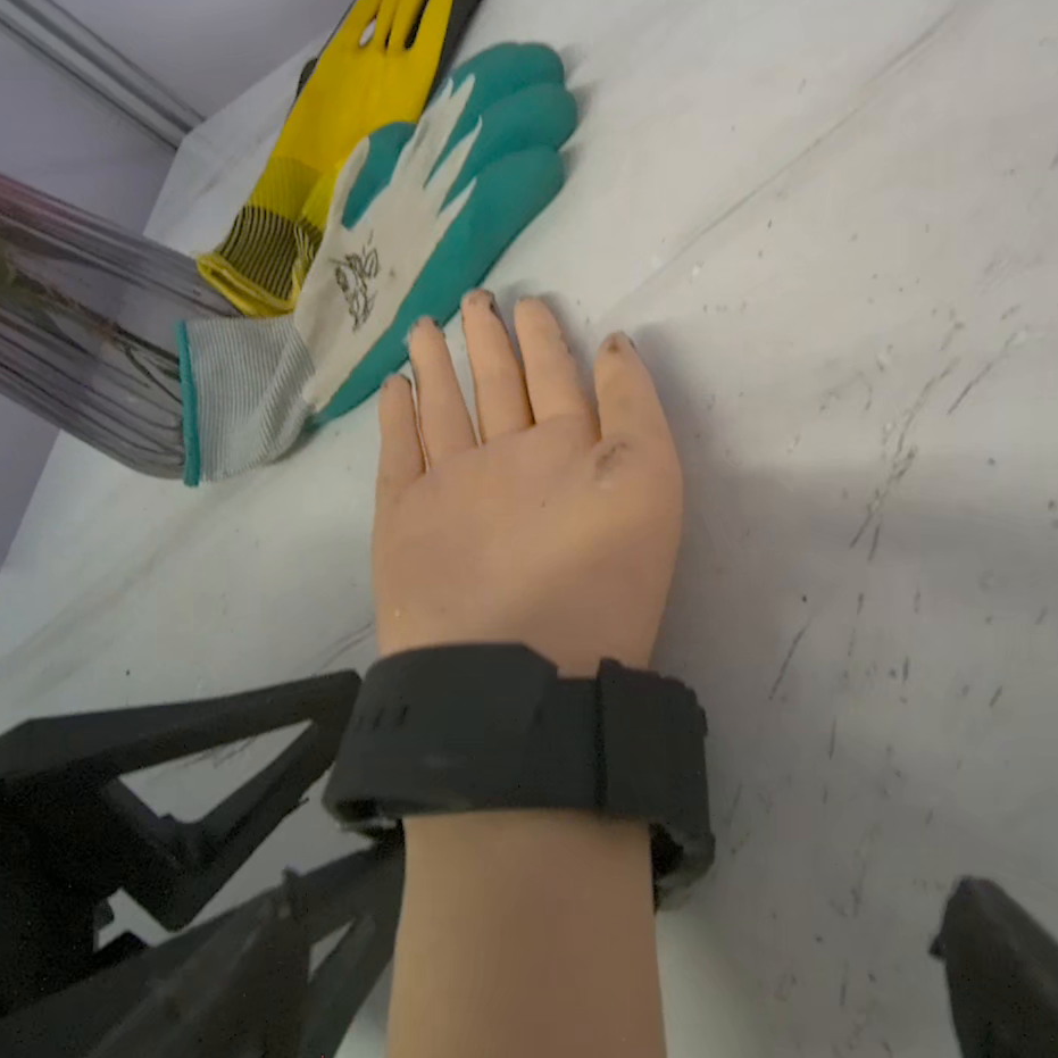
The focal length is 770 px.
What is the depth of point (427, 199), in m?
0.306
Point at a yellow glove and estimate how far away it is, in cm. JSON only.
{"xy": [375, 72], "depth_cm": 39.9}
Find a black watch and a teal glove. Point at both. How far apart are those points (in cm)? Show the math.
Black watch: pixel (474, 730), depth ~ 14.4 cm
Teal glove: pixel (443, 185), depth ~ 30.1 cm
Difference across the image ~ 15.9 cm
Depth difference = 30.1 - 14.4 = 15.7 cm
Total distance = sqrt(difference across the image**2 + depth difference**2) = sqrt(15.9**2 + 15.7**2) = 22.3 cm
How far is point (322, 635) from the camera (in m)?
0.286
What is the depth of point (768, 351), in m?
0.208
